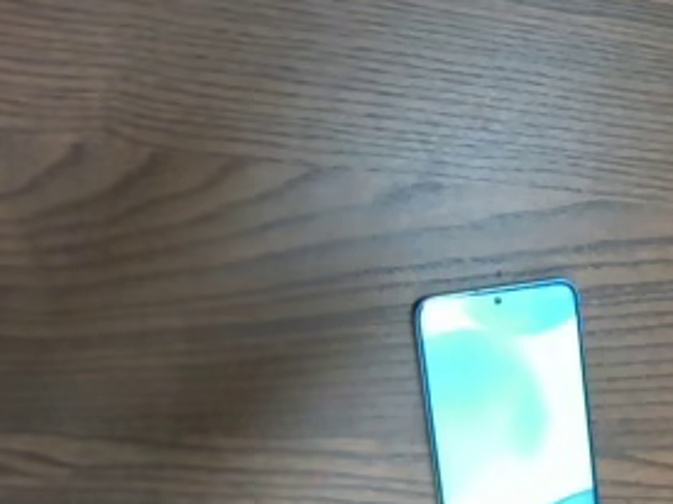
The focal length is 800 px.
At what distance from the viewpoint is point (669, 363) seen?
0.36 meters

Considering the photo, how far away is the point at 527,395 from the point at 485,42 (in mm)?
160

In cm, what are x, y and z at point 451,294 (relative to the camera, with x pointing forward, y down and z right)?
(35.3, 1.9, 5.2)

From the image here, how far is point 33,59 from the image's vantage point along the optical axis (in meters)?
0.35

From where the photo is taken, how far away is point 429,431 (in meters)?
0.36

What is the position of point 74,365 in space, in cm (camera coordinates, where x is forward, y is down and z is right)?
(35.8, 4.9, -10.8)

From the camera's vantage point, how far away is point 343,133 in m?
0.35

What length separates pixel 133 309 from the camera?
35.7 centimetres

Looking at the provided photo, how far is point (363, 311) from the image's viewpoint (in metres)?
0.36

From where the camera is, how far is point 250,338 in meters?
0.36

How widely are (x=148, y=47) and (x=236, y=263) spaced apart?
94 mm

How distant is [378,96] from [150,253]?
0.385 ft

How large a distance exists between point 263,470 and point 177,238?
0.11m

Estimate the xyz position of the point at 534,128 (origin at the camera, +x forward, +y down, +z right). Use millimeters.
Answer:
(356, -56, 90)

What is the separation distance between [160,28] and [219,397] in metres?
0.16

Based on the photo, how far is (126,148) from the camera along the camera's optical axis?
354mm

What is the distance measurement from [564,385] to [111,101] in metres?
0.23

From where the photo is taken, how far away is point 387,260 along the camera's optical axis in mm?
357
